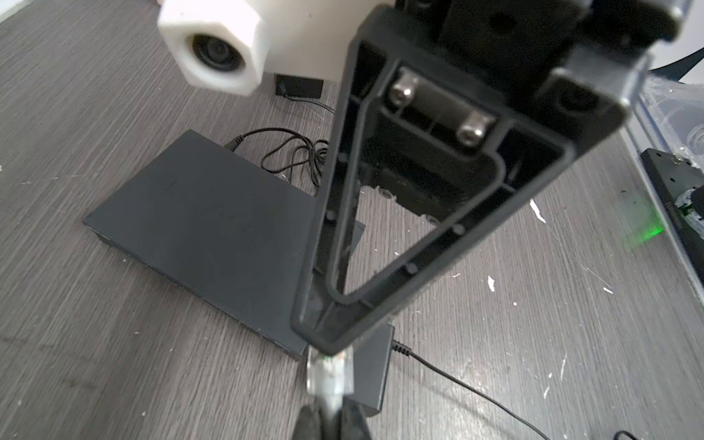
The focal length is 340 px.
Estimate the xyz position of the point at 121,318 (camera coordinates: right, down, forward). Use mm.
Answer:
(-145, 58, 199)

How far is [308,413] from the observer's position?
0.085 metres

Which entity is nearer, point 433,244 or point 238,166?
point 433,244

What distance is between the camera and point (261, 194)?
0.249 metres

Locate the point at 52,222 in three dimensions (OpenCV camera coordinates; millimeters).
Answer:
(-210, 2, 222)

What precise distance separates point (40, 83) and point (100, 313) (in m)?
0.229

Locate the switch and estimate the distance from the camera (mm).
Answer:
[209,227], 223 mm

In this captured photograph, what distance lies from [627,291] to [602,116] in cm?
31.4

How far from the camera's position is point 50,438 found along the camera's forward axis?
160 mm

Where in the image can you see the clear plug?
(330, 373)

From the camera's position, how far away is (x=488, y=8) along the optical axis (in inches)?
3.36

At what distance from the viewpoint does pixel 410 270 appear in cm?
9.5

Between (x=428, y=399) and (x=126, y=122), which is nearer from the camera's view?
(x=428, y=399)

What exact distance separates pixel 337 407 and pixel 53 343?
19.7 cm

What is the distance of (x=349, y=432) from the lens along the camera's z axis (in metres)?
0.078

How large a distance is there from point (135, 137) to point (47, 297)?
140 millimetres

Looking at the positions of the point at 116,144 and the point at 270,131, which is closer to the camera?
the point at 116,144

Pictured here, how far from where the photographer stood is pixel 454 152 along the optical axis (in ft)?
0.328

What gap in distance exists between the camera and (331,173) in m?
0.097
